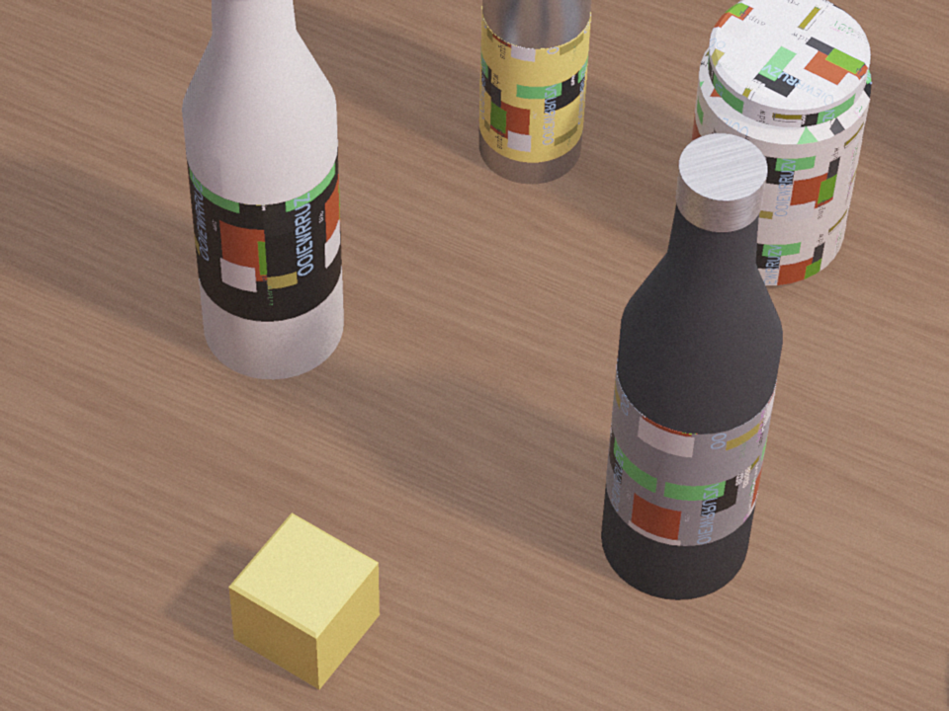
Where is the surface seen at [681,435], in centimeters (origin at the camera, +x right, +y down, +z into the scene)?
(7.6, 3.0, 104.8)

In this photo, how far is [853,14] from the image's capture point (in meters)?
1.33

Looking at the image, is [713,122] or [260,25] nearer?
[260,25]

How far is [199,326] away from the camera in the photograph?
47.93 inches

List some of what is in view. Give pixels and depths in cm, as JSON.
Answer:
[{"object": "cube", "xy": [304, 600], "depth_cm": 108.7}, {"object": "bottle", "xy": [694, 386], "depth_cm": 102.6}]

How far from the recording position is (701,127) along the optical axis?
46.56 inches

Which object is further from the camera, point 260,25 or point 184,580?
point 184,580

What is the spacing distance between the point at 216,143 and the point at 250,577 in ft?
0.55

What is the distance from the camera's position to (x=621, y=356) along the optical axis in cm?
104.8

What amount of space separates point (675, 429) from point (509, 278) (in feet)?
0.68

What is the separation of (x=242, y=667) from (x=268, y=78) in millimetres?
232

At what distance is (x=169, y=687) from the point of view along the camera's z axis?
111.1 centimetres

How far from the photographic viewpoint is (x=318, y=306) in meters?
1.18

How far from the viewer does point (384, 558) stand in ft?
3.77

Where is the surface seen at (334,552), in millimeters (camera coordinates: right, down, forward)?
(-54, 76, 1100)

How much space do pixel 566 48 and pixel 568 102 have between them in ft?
0.12

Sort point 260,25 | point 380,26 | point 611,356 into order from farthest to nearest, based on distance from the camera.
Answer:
point 380,26, point 611,356, point 260,25

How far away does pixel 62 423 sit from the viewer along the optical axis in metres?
1.19
